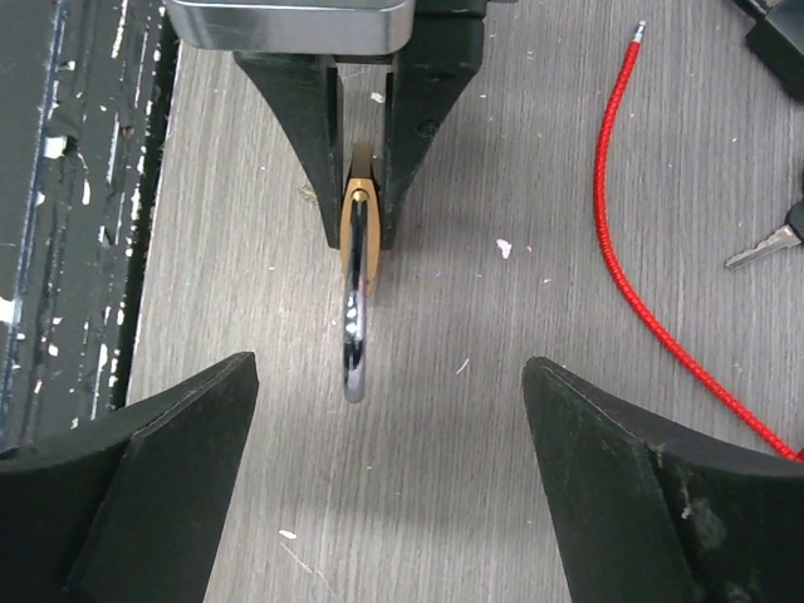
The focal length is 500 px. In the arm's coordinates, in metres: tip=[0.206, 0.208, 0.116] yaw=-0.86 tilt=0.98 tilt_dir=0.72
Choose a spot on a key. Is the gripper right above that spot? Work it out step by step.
Key: pixel (788, 235)
Spot straight below the gripper: (395, 364)
Gap right in the picture ≈ 0.197 m
Gap up in the picture ≈ 0.064 m
Picture right, in the arm's axes = (cos(yaw), sin(yaw)) = (cos(-0.86), sin(-0.86)) = (0.652, -0.758)
Picture up, in the arm's axes = (-sin(yaw), cos(yaw)) = (0.758, 0.652)
Move = gap right · picture right + gap up · picture up = 0.197 · (0.652, -0.758) + 0.064 · (0.758, 0.652) = (0.177, -0.108) m
New position = tip + move = (0.206, 0.208) + (0.177, -0.108) = (0.383, 0.100) m
Length of the move = √(0.177² + (-0.108)²) = 0.207 m
Lined up (within 0.02 m)? 0.207 ≥ 0.02, so no
